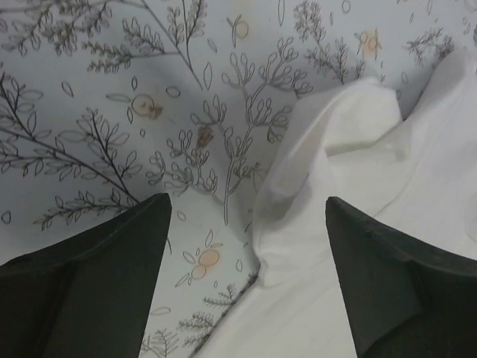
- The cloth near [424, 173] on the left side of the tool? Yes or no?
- no
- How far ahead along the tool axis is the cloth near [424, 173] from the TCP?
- About 8.8 centimetres, forward only.
